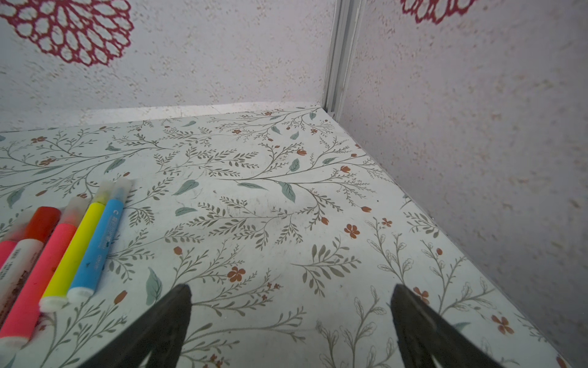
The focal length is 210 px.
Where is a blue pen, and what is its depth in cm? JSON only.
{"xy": [95, 246], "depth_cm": 18.4}
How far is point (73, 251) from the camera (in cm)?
18.0
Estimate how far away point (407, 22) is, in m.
0.306
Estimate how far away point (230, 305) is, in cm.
16.9
